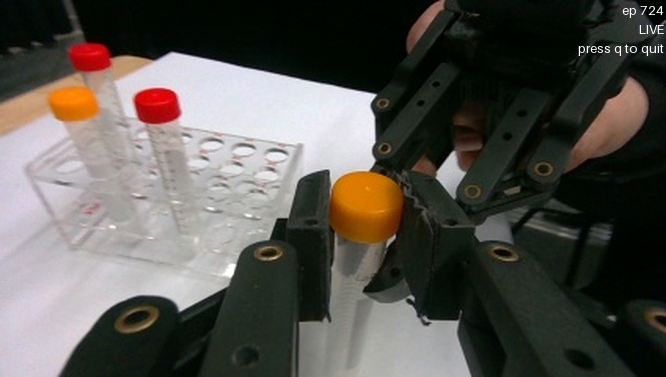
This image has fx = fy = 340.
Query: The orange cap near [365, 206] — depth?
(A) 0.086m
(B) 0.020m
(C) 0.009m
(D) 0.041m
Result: (A) 0.086m
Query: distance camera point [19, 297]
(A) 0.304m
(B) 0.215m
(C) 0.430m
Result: (B) 0.215m
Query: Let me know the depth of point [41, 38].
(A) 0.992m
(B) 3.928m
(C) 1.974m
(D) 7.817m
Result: (C) 1.974m
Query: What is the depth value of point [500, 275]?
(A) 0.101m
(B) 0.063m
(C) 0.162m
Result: (B) 0.063m
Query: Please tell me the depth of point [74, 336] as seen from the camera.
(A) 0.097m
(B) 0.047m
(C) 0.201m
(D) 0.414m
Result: (C) 0.201m
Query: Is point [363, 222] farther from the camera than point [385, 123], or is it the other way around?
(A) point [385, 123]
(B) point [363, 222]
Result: (A) point [385, 123]
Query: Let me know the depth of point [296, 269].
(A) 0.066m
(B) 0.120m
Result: (A) 0.066m
